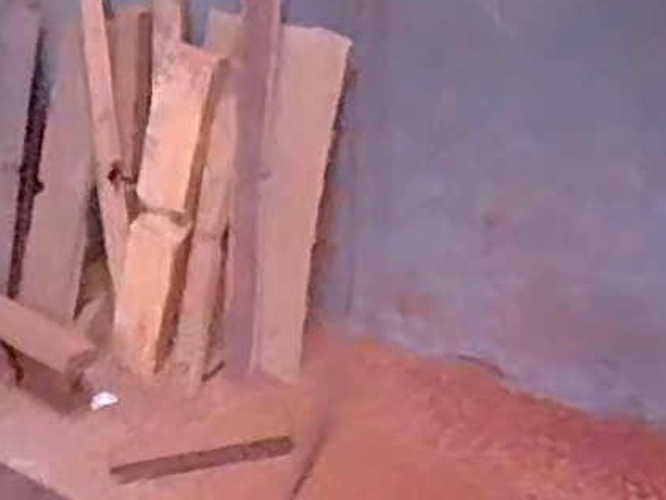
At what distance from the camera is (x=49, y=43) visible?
1.886 metres

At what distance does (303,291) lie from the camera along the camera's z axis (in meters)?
1.796

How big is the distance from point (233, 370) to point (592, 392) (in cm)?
63.9

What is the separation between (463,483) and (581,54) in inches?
28.28

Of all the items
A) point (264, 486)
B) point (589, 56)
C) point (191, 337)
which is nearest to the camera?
point (589, 56)

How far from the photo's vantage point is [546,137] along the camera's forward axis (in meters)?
1.619

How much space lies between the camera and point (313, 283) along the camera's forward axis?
1.795 metres

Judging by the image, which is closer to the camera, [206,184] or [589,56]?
[589,56]

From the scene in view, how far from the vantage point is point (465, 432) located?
1787 millimetres

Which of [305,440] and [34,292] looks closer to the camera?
[305,440]

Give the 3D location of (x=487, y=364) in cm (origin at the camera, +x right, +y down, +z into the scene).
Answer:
(28.4, 21.0, 187.0)

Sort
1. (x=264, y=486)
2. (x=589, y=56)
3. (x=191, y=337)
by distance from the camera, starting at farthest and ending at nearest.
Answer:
(x=191, y=337), (x=264, y=486), (x=589, y=56)

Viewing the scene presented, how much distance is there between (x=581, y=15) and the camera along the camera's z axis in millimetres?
1490

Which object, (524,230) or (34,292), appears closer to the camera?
(524,230)

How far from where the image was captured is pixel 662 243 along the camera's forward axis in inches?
62.73

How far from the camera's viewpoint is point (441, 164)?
1757mm

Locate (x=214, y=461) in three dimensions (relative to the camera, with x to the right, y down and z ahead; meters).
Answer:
(-0.202, 0.361, 1.712)

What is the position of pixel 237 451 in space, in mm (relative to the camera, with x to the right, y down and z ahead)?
(-162, 340, 1692)

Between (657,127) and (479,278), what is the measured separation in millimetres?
437

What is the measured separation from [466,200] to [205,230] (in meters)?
0.461

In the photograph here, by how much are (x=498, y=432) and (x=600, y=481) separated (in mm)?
188

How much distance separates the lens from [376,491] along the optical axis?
1.684m

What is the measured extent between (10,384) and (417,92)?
0.954m
